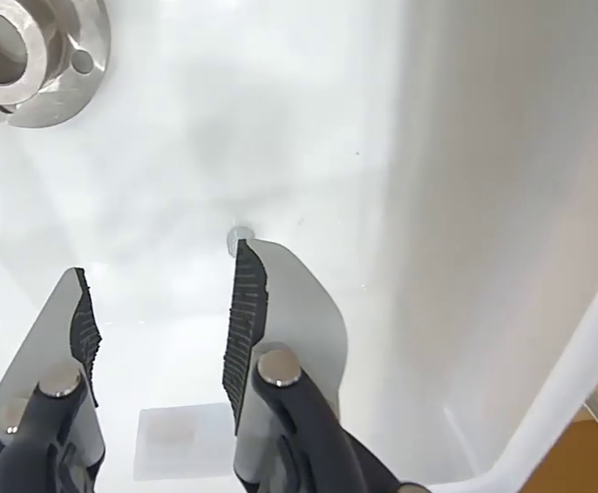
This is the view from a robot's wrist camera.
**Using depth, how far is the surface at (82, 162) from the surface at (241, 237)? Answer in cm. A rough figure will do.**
7

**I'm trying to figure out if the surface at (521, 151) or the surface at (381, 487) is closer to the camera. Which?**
surface at (381, 487)

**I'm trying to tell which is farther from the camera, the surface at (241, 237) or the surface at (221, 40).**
surface at (241, 237)

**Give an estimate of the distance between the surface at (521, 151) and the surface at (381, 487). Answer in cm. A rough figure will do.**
8

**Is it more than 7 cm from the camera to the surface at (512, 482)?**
yes

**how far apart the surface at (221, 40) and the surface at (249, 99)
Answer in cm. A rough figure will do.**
2

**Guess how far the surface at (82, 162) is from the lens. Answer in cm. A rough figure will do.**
15

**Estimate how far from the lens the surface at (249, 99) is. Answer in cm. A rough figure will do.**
15

